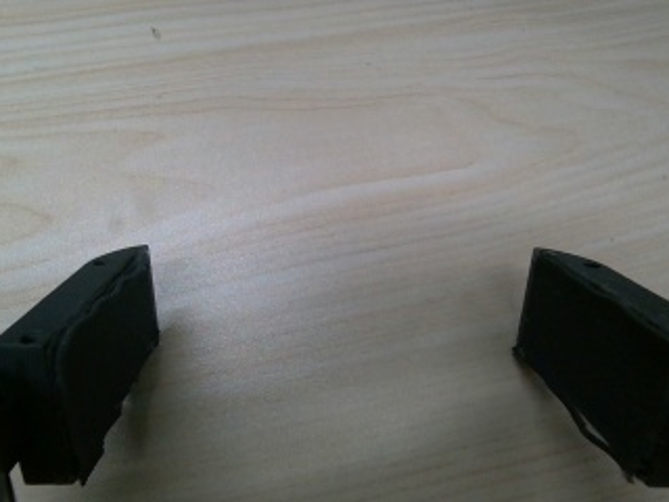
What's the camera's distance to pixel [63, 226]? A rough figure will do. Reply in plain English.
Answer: In camera coordinates, pixel [63, 226] has a depth of 0.11 meters.
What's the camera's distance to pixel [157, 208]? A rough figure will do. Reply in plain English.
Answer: In camera coordinates, pixel [157, 208] has a depth of 0.12 meters.
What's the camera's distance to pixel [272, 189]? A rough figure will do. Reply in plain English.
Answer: In camera coordinates, pixel [272, 189] has a depth of 0.12 meters.
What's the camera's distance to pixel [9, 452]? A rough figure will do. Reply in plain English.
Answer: In camera coordinates, pixel [9, 452] has a depth of 0.06 meters.
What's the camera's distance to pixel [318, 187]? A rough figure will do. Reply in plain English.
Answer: In camera coordinates, pixel [318, 187] has a depth of 0.13 meters.
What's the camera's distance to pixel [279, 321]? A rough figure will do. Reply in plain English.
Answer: In camera coordinates, pixel [279, 321] has a depth of 0.11 meters.
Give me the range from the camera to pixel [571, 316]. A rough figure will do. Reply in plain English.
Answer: Looking through the camera, pixel [571, 316] is about 0.08 meters away.
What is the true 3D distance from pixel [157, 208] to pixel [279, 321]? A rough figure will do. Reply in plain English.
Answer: Measured point to point, pixel [157, 208] and pixel [279, 321] are 0.05 meters apart.
